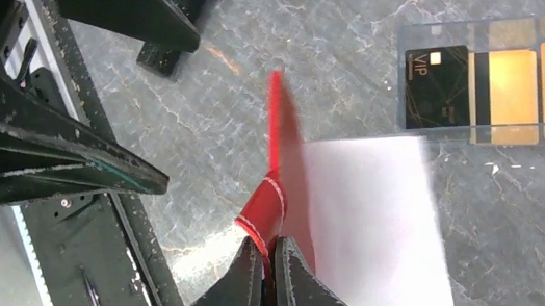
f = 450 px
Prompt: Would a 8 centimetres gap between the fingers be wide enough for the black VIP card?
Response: yes

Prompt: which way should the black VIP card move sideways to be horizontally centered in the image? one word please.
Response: left

